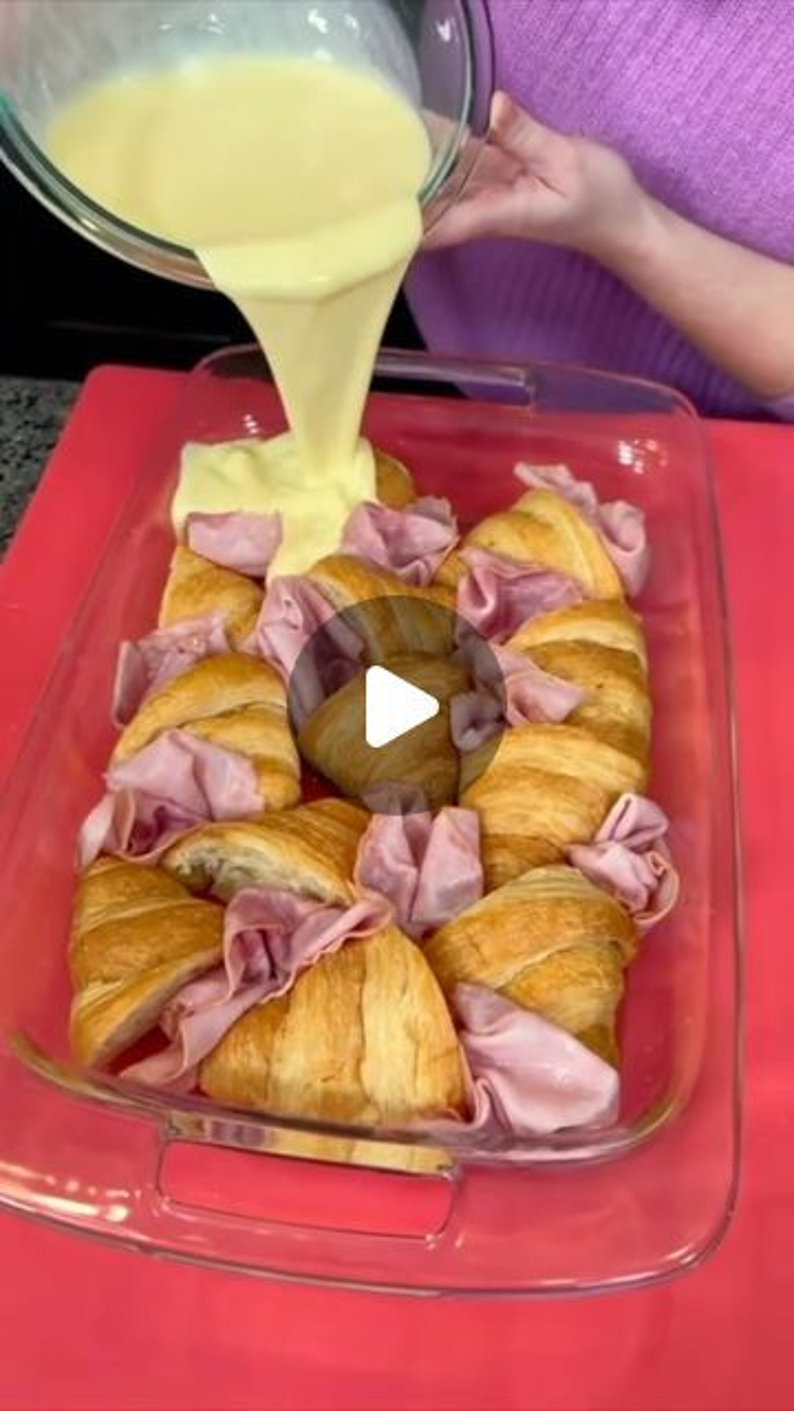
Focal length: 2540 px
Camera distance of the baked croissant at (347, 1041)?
900 mm.
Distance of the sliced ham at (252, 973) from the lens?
924 mm.
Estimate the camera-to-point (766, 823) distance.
1044 mm.
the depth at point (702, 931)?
964 mm.
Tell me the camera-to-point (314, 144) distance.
1028 mm.
